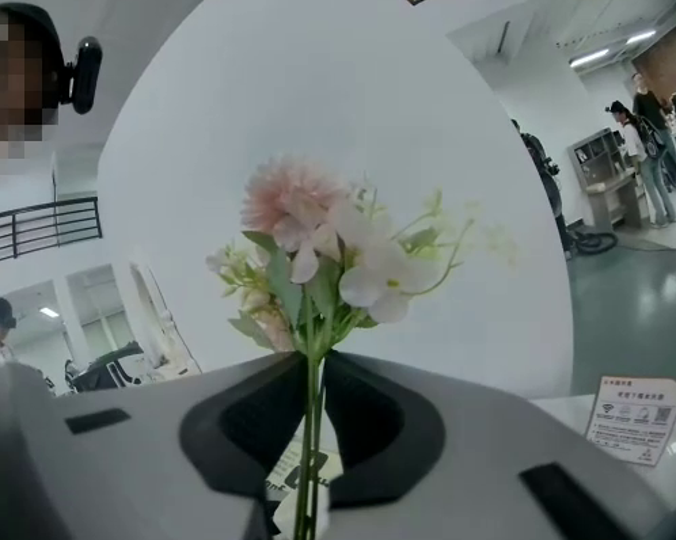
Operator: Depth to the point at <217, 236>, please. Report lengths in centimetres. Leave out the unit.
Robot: 52.8
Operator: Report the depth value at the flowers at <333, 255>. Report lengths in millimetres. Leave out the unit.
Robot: 99
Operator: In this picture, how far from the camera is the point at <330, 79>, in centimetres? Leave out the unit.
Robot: 27.9
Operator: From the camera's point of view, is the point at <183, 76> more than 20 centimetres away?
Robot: yep
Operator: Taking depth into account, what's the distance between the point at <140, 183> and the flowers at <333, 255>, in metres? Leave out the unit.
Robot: 1.336
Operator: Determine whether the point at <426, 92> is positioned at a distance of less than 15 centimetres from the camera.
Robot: nope
